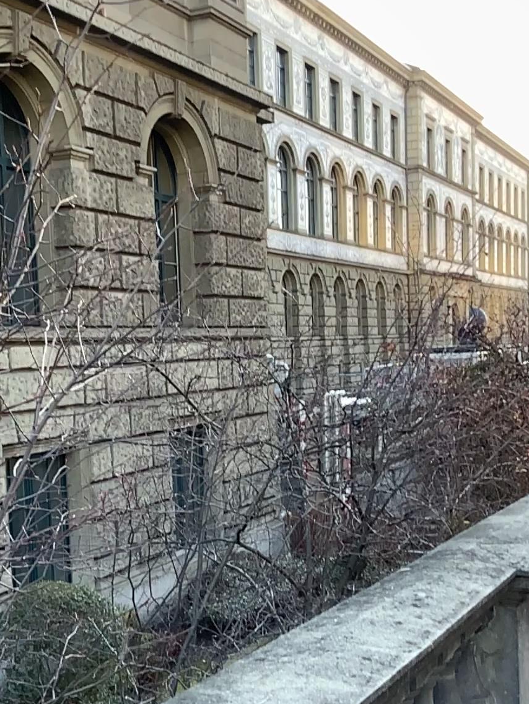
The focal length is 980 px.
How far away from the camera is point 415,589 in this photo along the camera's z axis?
2.69m

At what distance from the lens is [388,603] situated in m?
2.57

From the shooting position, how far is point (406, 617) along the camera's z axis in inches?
96.4

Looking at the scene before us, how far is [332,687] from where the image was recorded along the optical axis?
1907 mm
